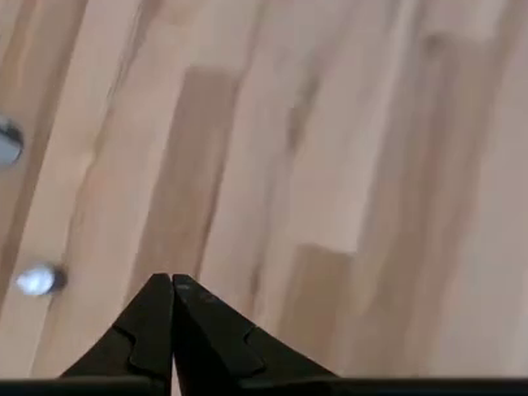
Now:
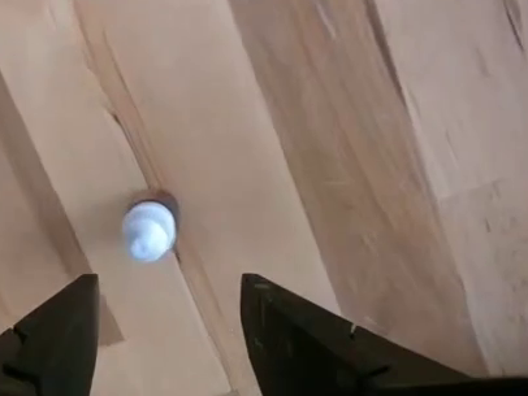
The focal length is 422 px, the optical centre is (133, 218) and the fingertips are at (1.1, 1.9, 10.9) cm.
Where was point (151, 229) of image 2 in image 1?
[36, 277]
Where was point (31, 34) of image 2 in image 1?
[65, 164]
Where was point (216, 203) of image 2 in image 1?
[83, 292]
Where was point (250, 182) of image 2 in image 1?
[103, 294]
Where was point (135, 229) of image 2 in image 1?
[29, 272]
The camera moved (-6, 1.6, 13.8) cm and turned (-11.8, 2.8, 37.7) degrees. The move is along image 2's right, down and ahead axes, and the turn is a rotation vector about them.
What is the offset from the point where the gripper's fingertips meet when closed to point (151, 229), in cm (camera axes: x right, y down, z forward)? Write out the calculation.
Same point in image 1: (36, 277)
Lens distortion: small
With the camera's turn undone = (36, 277) rotated by (11.8, -2.8, -37.7) degrees = (46, 249)
Disparity in x = 46 - 151 = -105 px
Pixels from centre = 46 - 133 = -87 px
Depth = (focal length * move right - pixels from centre * move ahead) / disparity = (422 * (-6) - (-87) * 13.8) / (-105) = (-2532 - (-1200.6)) / (-105) = -1331.4 / (-105) = 12.7 cm
Right of the camera = (x - centre x) * depth / focal length = (151 - 133) * 12.7 / 422 = 0.5 cm
Down from the camera = (y - centre y) * depth / focal length = (229 - 218) * 12.7 / 422 = 0.3 cm
From the fingertips = (right, down, depth) - fingertips = (0.5, 0.3, 12.7) - (1.1, 1.9, 10.9) = (-0.6, -1.6, 1.8) cm
Is that point where the fingertips would close? no
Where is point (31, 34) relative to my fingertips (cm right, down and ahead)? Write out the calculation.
Same point in image 1: (65, 164)
Lens distortion: small
With the camera's turn undone = (65, 164) rotated by (11.8, -2.8, -37.7) degrees = (-6, 141)
Disparity in y = 141 - 34 = 107 px
Pixels from centre = 141 - 218 = -77 px
Depth = (focal length * move down - pixels from centre * move ahead) / disparity = (422 * 1.6 - (-77) * 13.8) / 107 = (675.2 - (-1062.6)) / 107 = 1737.8 / 107 = 16.2 cm
Right of the camera = (x - centre x) * depth / focal length = (31 - 133) * 16.2 / 422 = -3.9 cm
Down from the camera = (y - centre y) * depth / focal length = (34 - 218) * 16.2 / 422 = -7.1 cm
From the fingertips = (right, down, depth) - fingertips = (-3.9, -7.1, 16.2) - (1.1, 1.9, 10.9) = (-5.0, -9.0, 5.3) cm
Is that point where the fingertips would close? no
